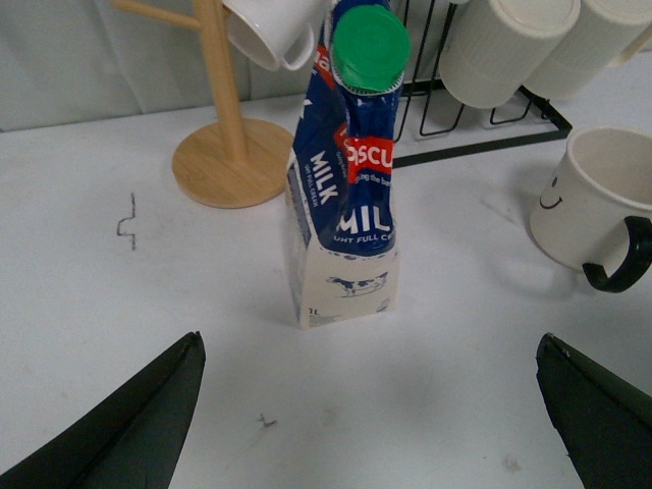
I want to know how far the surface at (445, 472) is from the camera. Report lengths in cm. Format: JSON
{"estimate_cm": 24.7}

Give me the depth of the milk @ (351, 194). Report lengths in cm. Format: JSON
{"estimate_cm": 18.8}

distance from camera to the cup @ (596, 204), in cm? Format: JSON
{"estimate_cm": 28.4}

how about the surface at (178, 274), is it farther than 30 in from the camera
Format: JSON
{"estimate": false}

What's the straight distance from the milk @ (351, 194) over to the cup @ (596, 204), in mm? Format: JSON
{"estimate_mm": 203}

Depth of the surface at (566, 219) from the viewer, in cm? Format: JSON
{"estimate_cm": 31.3}

